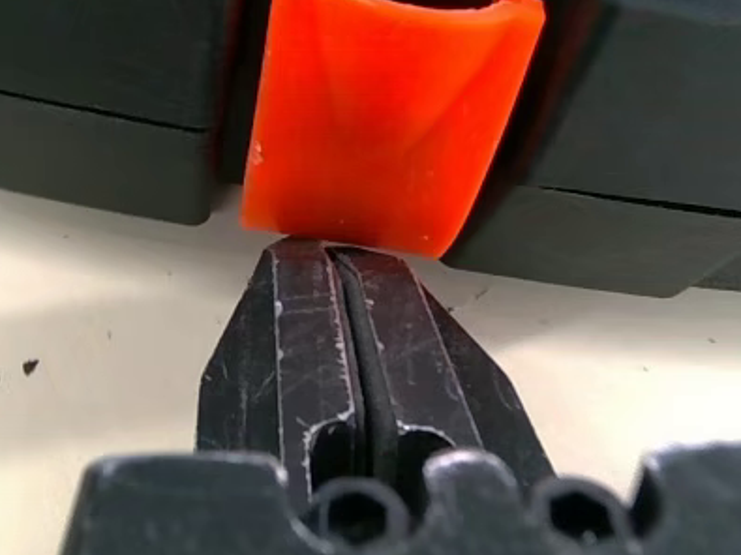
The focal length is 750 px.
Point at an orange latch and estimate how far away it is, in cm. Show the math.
Pixel: (387, 105)
Opposite edges: (260, 79), (508, 119)
Size in pixels = √((508 − 260)² + (119 − 79)²) = 251 px
Physical size ≈ 2.6 cm
Distance = focal length × physical size ÷ size in pixels = 750 × 2.6 ÷ 251 = 7.8 cm
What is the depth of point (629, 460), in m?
0.106
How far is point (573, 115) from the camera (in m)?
0.079
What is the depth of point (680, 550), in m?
0.044
